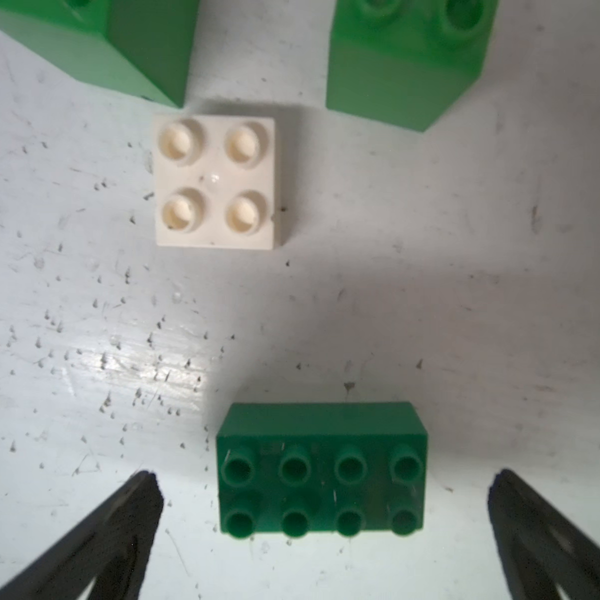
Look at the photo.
| sideways offset of the white brick at 217,181 from fingertips | 29 mm to the left. |
| wrist-cam vertical offset from the gripper axis to the white brick at 217,181 | 73 mm up. |
| forward reach from the gripper tips to the long dark green brick at 322,470 | 6 mm. |
